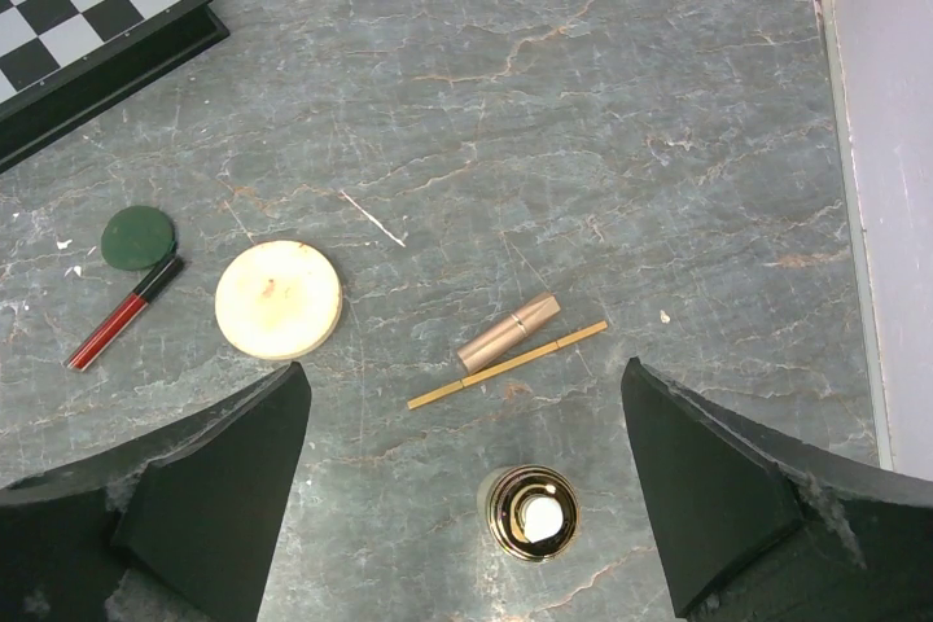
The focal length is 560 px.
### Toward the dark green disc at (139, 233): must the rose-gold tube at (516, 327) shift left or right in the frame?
Left.

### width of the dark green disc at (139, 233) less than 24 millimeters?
No.

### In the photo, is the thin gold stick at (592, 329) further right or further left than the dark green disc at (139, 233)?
Right.

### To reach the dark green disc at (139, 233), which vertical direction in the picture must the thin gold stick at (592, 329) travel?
Up.

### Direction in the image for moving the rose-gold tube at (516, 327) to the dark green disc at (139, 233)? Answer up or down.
Up.

